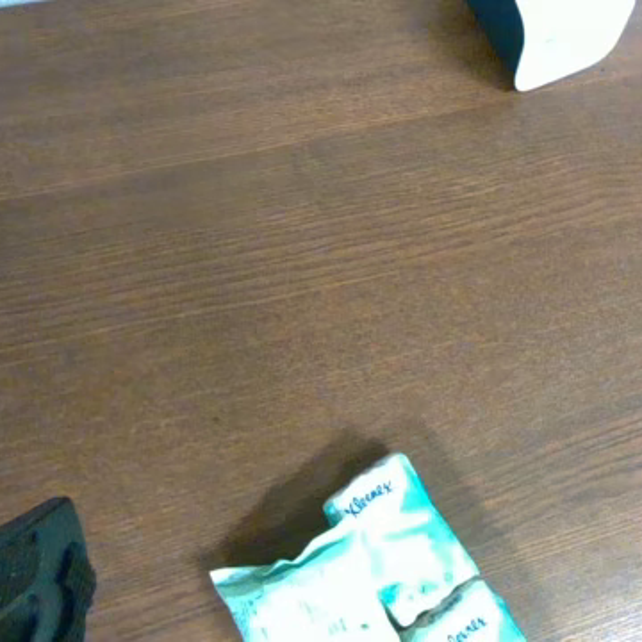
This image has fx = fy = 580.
1. Please give the horizontal and the vertical move that line up the jaws with the packet at pixel (419, 559).
25 millimetres to the right and 170 millimetres down, then it's aligned.
2. Quick one: depth of the packet at pixel (419, 559)?
301 millimetres, roughly.
